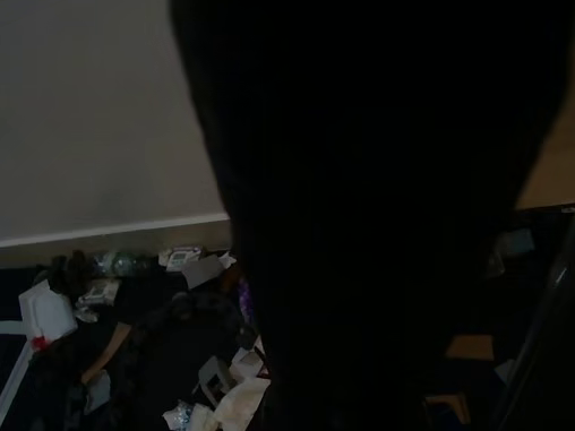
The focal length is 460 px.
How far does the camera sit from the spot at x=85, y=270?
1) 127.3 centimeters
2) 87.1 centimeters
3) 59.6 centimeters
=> 3
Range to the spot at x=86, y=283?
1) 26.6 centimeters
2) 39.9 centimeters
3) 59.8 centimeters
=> 3
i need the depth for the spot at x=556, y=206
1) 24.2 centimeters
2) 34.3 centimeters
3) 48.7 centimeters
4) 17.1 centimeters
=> 3
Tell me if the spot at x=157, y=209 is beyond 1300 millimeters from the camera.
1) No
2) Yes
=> 1
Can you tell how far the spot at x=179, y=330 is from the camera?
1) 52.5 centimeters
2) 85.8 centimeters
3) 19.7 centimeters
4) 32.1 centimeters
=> 1
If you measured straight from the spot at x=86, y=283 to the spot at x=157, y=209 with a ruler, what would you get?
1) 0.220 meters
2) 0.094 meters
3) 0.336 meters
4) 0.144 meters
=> 4
